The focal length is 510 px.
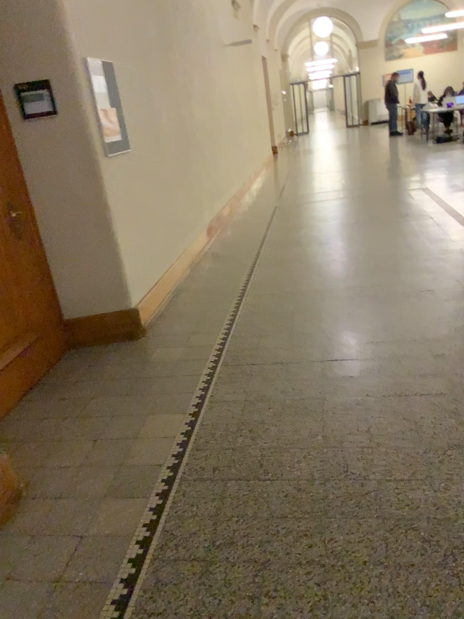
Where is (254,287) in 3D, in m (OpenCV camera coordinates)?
(0.19, -0.12, 4.25)

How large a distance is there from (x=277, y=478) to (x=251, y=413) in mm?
510

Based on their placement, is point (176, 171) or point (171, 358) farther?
point (176, 171)

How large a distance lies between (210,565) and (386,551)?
58 cm

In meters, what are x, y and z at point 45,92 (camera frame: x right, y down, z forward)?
(-1.12, -1.27, 3.09)

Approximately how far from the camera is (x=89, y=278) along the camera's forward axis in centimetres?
351

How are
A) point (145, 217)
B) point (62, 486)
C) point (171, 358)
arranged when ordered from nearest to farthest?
point (62, 486), point (171, 358), point (145, 217)

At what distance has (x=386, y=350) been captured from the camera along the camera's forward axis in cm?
292

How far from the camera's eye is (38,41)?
118 inches

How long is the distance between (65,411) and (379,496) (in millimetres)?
1724

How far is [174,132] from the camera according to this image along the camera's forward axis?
497cm

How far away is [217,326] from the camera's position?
3619 millimetres

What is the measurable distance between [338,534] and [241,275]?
9.92ft

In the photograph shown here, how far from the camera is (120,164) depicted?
3.68 metres

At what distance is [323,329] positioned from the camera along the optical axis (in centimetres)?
332

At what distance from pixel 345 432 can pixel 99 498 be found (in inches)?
42.8

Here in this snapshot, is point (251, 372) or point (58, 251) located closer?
point (251, 372)

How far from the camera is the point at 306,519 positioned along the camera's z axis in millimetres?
1827

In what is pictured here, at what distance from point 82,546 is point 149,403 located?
0.96 meters

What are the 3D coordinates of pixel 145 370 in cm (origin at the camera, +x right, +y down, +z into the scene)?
(-53, 41, 314)

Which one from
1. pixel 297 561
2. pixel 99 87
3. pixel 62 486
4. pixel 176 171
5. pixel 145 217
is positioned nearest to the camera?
pixel 297 561

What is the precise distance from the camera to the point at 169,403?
2730 millimetres
